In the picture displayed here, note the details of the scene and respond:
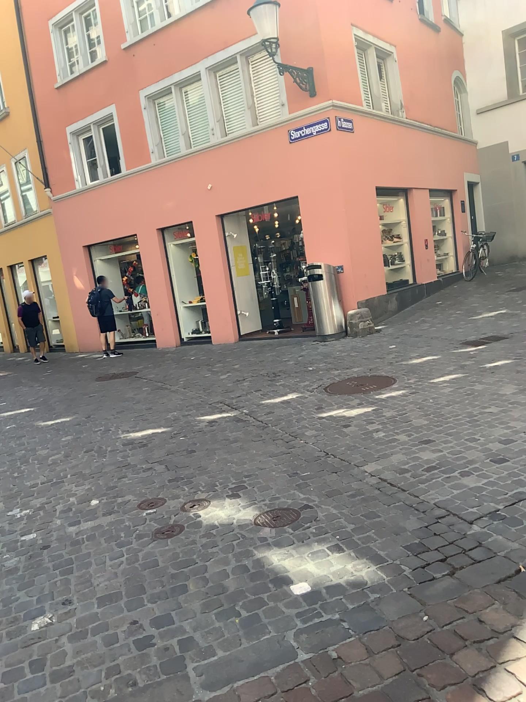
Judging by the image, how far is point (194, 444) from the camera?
4.78 metres

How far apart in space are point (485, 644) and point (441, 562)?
0.54 m

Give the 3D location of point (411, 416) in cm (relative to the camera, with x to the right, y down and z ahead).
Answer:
(116, 53, 461)

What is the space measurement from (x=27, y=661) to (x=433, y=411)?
337 cm

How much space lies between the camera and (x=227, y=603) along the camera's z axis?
238 centimetres

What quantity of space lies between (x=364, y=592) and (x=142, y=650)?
876mm

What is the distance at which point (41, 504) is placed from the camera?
12.7 feet

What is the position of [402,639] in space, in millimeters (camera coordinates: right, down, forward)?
(479, 1000, 2020)

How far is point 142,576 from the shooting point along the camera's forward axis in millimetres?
2697

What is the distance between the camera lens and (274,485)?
362 cm

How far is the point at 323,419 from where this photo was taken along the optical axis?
16.1 ft

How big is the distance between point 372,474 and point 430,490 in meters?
0.44

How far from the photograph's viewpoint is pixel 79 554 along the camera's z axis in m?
3.04

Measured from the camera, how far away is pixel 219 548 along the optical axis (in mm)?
2852

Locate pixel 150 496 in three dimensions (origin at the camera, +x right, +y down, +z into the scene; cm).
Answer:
(-72, 93, 370)

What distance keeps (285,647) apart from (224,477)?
1.87 m

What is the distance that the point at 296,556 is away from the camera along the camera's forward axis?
8.79 feet
